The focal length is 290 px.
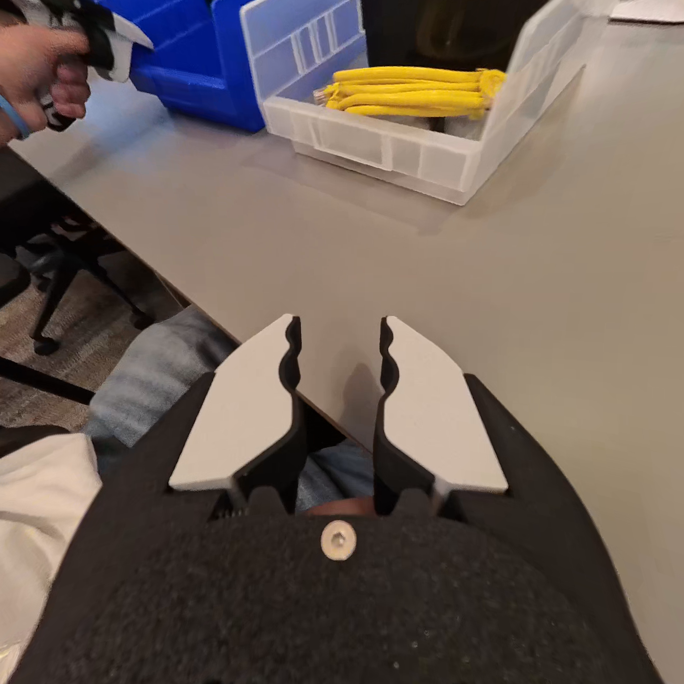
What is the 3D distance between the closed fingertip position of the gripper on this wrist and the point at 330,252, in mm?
99

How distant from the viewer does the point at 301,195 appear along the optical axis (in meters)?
0.26

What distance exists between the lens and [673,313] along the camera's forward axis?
0.527 ft

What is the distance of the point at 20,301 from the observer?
1310 millimetres

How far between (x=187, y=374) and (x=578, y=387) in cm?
29.7

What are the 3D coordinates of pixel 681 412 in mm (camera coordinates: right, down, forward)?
(162, 34, 137)

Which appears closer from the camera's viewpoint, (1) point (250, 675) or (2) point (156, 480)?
(1) point (250, 675)

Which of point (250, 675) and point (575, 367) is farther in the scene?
point (575, 367)

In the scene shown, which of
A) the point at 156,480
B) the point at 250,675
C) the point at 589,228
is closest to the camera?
the point at 250,675

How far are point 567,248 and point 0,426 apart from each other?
0.56 m

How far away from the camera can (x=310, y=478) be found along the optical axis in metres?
0.22

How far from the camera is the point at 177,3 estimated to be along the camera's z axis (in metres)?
0.37

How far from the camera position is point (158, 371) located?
0.894 feet

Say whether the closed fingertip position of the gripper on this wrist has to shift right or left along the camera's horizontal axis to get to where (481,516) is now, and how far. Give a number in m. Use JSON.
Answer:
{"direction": "right", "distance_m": 0.028}

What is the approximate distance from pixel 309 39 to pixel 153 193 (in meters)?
0.21

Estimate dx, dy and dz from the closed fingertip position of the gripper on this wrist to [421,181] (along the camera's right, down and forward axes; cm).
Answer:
(6.5, -12.0, 9.0)

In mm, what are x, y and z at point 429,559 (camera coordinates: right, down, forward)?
(14, 36, 47)

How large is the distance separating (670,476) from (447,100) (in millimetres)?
243

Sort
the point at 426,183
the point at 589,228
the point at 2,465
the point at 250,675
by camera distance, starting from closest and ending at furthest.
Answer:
the point at 250,675 < the point at 589,228 < the point at 426,183 < the point at 2,465

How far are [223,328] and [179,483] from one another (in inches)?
6.05

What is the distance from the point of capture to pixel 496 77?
19.8cm

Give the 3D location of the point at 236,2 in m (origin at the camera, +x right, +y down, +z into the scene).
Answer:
(-0.094, -0.303, 0.257)

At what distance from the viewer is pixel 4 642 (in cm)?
13.0

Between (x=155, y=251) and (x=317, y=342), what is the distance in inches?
7.16

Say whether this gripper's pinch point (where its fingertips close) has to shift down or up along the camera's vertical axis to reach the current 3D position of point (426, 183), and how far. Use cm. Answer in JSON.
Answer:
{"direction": "up", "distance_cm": 11.8}

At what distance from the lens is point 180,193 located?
29.3 cm

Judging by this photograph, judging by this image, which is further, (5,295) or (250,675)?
(5,295)
